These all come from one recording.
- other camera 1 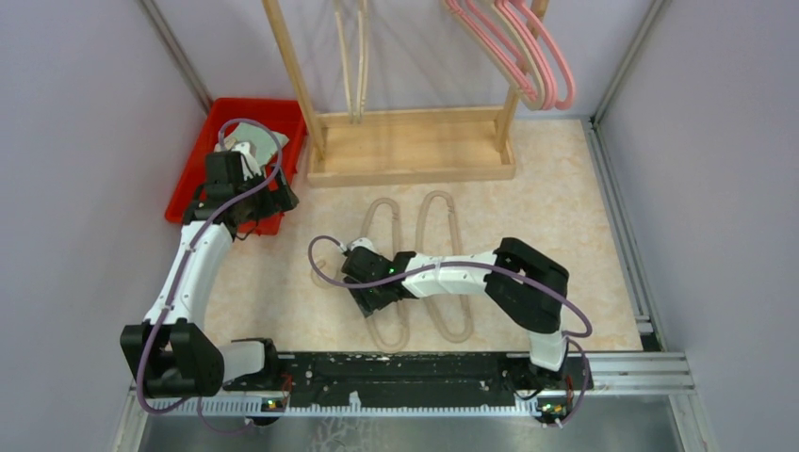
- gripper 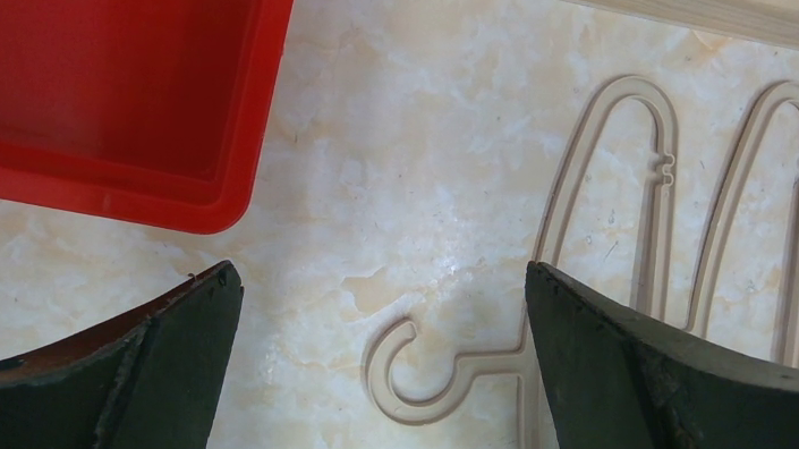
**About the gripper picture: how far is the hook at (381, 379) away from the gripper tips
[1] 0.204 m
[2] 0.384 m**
1

